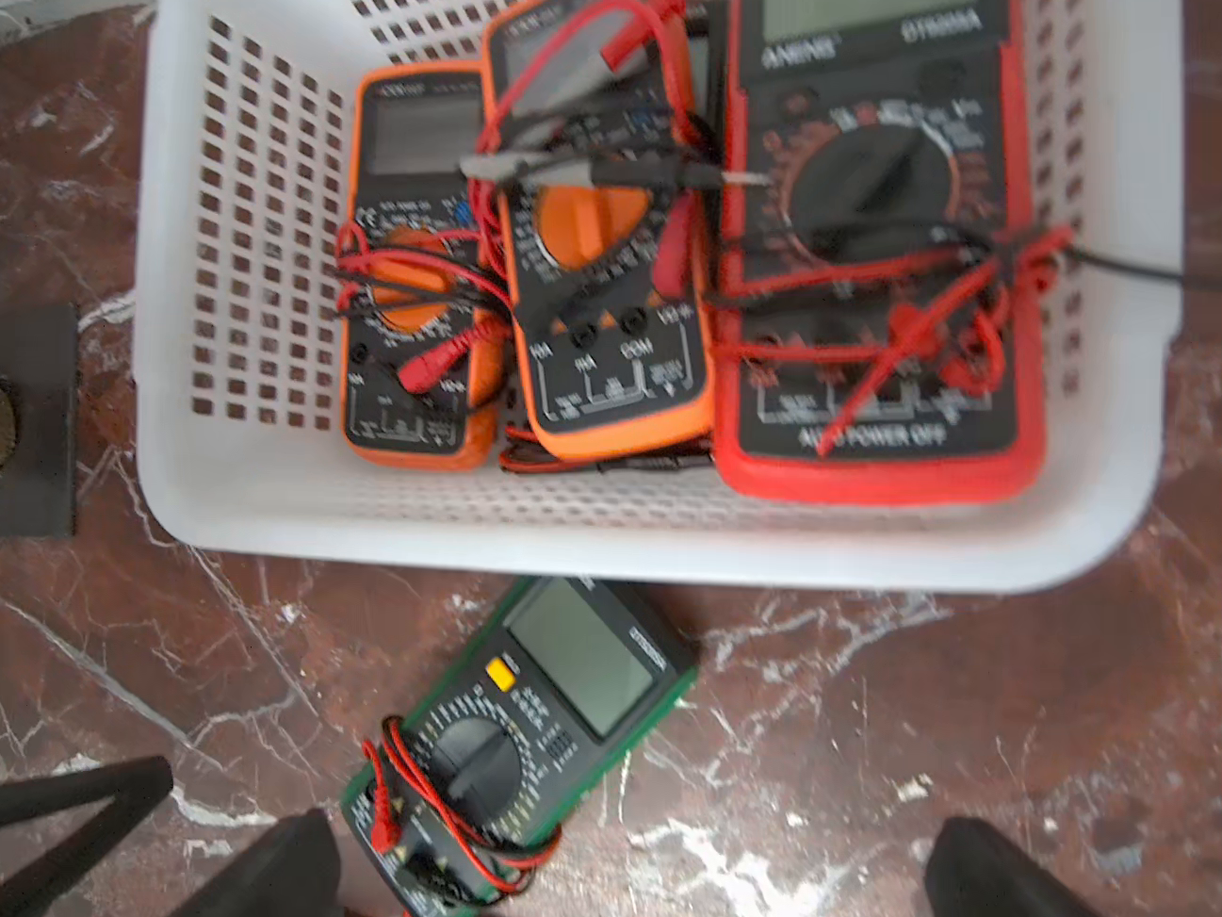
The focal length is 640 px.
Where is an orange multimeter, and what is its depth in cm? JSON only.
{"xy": [413, 314], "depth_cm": 29.2}
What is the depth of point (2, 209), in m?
0.448
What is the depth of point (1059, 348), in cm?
18.5
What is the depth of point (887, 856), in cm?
27.0
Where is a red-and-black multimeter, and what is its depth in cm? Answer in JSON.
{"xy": [877, 82], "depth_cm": 19.1}
